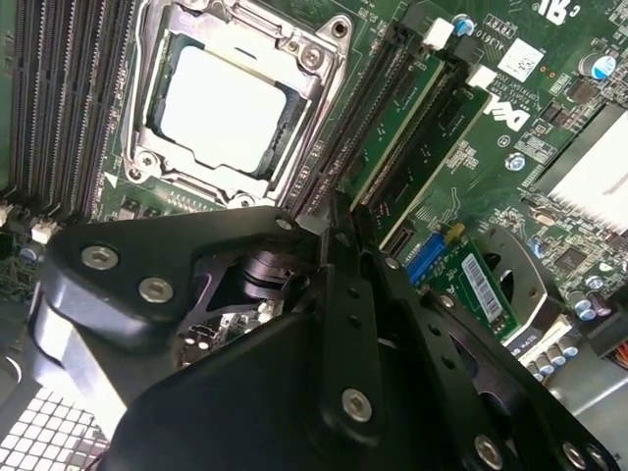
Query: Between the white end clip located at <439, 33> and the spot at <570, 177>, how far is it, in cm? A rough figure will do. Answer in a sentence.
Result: From the spot at <570, 177> to the white end clip located at <439, 33> it is 8 cm.
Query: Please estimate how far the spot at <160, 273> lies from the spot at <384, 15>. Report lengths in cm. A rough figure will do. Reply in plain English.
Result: Straight-line distance, the spot at <160, 273> to the spot at <384, 15>: 12 cm.
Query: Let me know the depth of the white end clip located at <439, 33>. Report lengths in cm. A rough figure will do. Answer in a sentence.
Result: The white end clip located at <439, 33> lies at roughly 13 cm from the camera.
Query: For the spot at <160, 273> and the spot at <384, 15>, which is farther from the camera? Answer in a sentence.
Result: For the spot at <160, 273> versus the spot at <384, 15>, the deeper object is the spot at <384, 15>.
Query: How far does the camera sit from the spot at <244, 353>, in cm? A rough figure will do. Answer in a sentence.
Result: The z-distance from the camera to the spot at <244, 353> is 7 cm.
